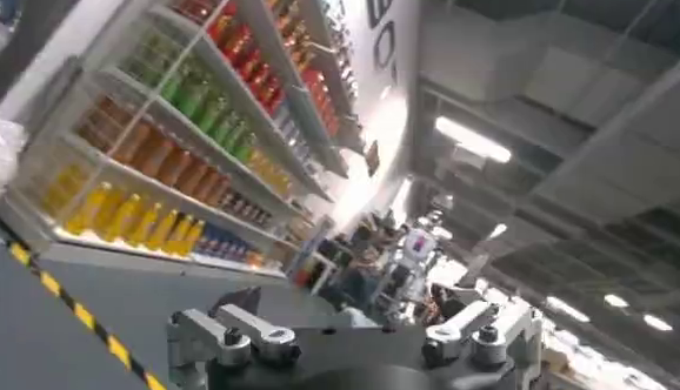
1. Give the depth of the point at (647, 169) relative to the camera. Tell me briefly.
The depth of the point at (647, 169) is 3718 millimeters.
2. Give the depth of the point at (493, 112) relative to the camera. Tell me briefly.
The depth of the point at (493, 112) is 4920 millimeters.
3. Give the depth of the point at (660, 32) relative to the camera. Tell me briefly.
The depth of the point at (660, 32) is 3028 millimeters.
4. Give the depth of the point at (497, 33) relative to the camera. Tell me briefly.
The depth of the point at (497, 33) is 3928 millimeters.
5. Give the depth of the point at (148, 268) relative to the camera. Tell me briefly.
The depth of the point at (148, 268) is 1804 millimeters.
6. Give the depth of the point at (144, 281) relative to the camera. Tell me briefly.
The depth of the point at (144, 281) is 1687 millimeters.
